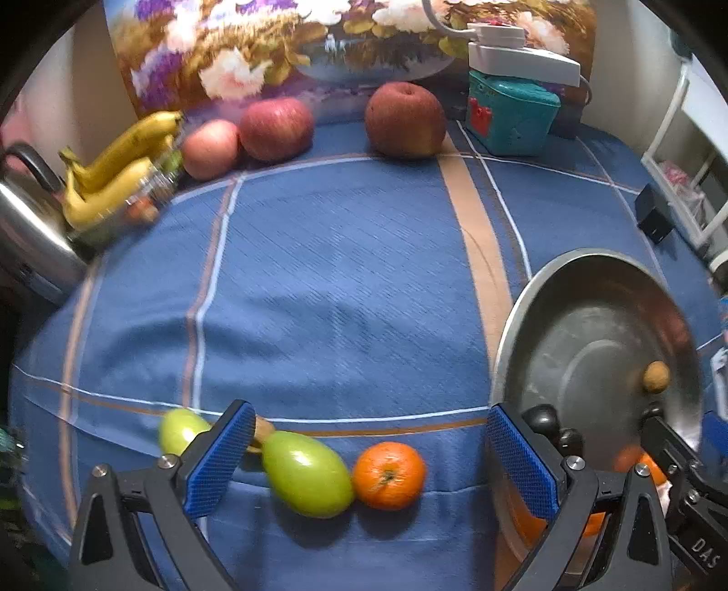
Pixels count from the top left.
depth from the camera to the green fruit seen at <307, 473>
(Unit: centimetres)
Roughly 11 centimetres
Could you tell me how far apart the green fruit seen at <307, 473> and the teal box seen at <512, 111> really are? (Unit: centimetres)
Roughly 31 centimetres
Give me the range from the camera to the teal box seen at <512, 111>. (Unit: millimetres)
Roughly 175 millimetres
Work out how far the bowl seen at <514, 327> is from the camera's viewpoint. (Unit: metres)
Roughly 0.13 metres
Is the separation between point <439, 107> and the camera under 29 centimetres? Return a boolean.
True
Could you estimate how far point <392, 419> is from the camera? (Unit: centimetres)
Roughly 15 centimetres
